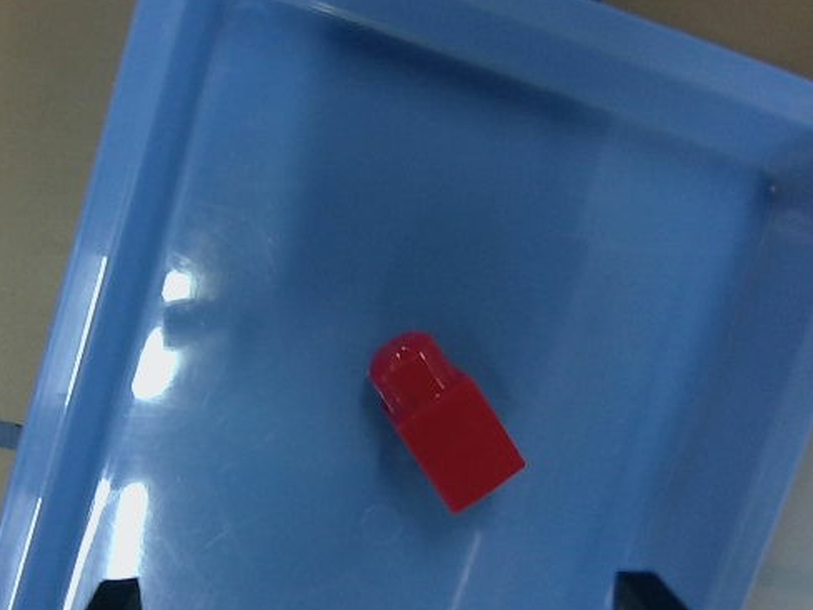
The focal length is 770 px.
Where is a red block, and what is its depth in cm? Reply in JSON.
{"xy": [447, 424], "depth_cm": 24.8}
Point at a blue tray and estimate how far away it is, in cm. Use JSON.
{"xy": [100, 345], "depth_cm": 24.6}
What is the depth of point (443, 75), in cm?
26.3
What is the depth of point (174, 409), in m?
0.270
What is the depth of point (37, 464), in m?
0.242
